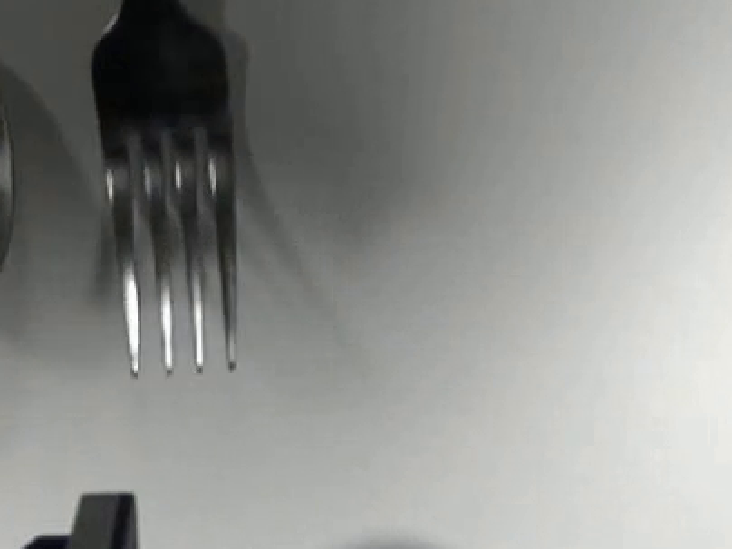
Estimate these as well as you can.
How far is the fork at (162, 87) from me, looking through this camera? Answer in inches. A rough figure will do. approximately 10in
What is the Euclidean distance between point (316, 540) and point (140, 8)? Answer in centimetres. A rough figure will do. approximately 12cm
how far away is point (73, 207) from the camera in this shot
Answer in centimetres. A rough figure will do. approximately 25cm
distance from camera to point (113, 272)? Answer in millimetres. approximately 251mm
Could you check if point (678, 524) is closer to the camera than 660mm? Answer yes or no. yes
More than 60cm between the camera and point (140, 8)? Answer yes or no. no
